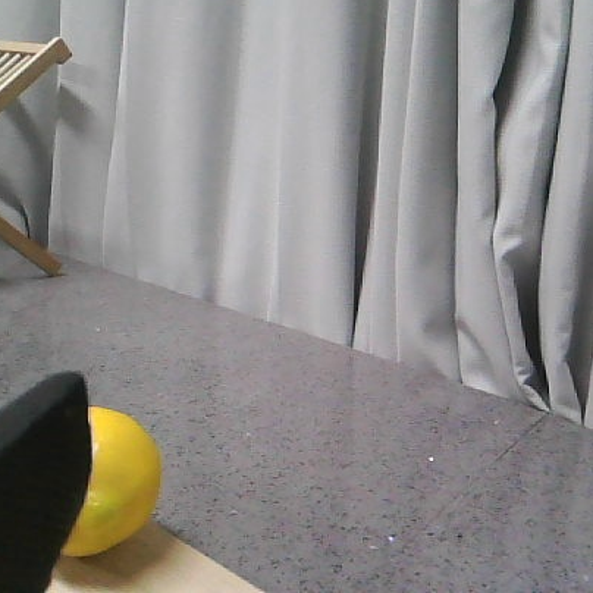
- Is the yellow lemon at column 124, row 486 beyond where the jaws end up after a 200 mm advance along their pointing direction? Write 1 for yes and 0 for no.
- 0
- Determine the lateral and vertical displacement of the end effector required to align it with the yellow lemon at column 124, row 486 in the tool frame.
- 0.108 m left; 0.150 m down.
